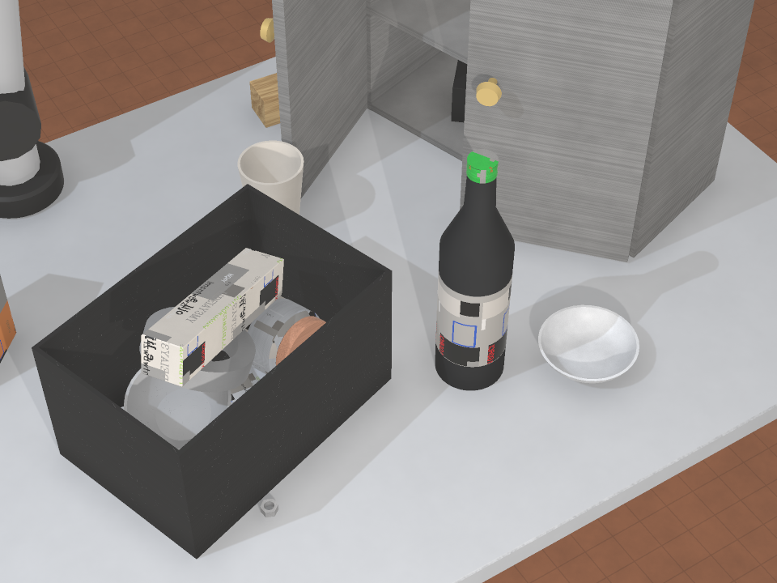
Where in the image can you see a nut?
[267, 504]

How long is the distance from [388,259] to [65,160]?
17.34 inches

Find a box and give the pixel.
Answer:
[211, 317]

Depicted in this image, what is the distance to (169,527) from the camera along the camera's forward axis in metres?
1.44

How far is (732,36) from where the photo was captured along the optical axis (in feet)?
5.31

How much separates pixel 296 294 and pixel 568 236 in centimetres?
33.2

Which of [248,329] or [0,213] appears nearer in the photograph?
[248,329]

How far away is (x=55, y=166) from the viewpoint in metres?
1.78

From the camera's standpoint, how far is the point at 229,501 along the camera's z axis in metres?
1.44

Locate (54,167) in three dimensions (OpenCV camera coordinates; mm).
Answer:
(-405, -151, 1776)

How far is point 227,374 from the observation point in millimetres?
1410

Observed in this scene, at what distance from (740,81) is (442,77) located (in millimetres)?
1522

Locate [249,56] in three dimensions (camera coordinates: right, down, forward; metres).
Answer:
(-0.315, -0.534, 3.322)

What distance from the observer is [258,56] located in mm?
3322

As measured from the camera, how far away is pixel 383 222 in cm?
176.2

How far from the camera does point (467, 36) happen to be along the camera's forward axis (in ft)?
5.72

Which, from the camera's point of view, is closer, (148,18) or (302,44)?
(302,44)

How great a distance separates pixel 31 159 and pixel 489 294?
0.62 meters

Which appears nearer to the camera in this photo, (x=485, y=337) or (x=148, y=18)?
(x=485, y=337)
